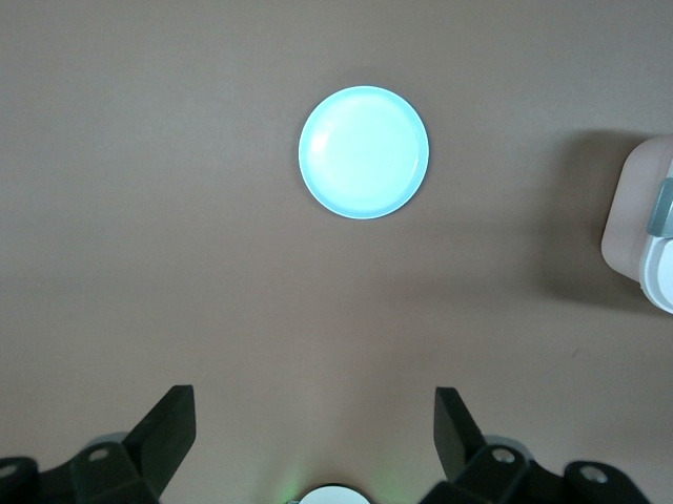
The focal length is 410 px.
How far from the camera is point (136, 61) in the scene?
586mm

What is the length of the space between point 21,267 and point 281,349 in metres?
0.445

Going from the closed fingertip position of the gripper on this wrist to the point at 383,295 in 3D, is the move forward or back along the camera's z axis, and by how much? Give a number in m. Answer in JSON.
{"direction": "forward", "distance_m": 0.476}

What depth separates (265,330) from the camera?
662 millimetres

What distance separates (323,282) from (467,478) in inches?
21.60

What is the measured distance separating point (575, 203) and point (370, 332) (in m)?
0.364

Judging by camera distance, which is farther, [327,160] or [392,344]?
[392,344]

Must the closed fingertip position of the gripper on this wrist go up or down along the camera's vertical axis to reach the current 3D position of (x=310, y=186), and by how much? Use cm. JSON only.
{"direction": "up", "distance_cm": 16.5}

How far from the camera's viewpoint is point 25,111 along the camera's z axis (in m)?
0.608

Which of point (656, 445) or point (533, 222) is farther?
point (656, 445)

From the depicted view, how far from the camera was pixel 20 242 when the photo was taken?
2.136 ft

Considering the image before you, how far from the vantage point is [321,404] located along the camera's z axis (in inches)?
26.95

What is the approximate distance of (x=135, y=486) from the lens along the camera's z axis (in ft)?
0.282

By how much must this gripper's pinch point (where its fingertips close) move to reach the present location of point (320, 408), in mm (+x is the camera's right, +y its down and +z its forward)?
(-23, 195, 522)

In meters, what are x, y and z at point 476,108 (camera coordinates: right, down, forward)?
(0.195, -0.211, 0.578)

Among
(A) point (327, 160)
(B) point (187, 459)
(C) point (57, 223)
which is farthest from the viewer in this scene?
(B) point (187, 459)

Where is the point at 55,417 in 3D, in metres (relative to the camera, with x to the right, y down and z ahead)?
(-0.504, 0.285, 0.716)

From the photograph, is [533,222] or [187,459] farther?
[187,459]

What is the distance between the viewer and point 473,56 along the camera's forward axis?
0.563 metres

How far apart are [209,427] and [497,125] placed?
2.217 ft

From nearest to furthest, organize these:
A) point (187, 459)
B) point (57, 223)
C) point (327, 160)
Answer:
point (327, 160) < point (57, 223) < point (187, 459)

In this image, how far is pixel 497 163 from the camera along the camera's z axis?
0.592 metres

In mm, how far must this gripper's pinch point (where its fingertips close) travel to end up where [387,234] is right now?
474

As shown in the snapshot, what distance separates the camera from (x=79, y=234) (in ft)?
2.111

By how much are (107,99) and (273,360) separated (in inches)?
18.68

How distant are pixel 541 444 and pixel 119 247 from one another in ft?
2.512

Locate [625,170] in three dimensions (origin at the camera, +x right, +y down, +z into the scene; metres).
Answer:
(0.400, -0.121, 0.567)
